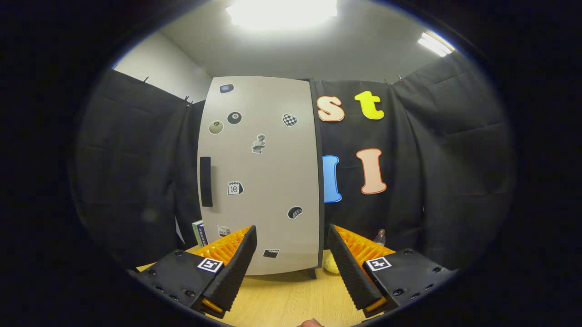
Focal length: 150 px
Of the point at column 186, row 152 and the small box at column 197, row 233, the one with the larger depth is the point at column 186, row 152.
The point at column 186, row 152 and the small box at column 197, row 233 are 69.7 cm apart.
The direct distance between the point at column 191, row 212 and the point at column 415, row 160 works out to 154.2 cm.
The point at column 191, row 212 sits 81.6 cm from the camera.
The z-distance from the camera to the point at column 415, row 160 is 71.1 cm.
